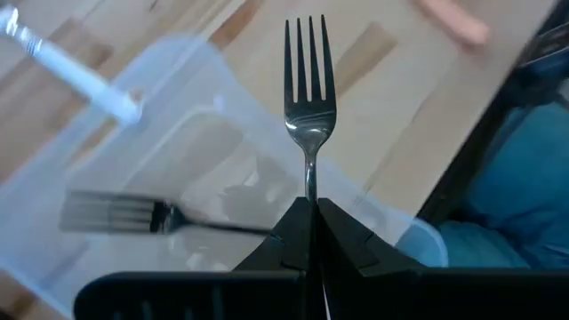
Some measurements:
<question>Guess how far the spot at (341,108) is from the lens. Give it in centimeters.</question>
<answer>Approximately 23.7 centimeters</answer>
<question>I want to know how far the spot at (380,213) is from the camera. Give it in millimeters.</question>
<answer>Approximately 231 millimeters</answer>
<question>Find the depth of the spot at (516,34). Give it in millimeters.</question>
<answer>Approximately 271 millimeters</answer>
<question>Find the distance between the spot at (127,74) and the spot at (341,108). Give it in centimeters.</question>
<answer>Approximately 16.9 centimeters</answer>
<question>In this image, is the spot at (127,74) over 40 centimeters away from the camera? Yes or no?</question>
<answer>No</answer>
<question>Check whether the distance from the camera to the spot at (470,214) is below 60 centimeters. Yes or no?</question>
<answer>Yes</answer>
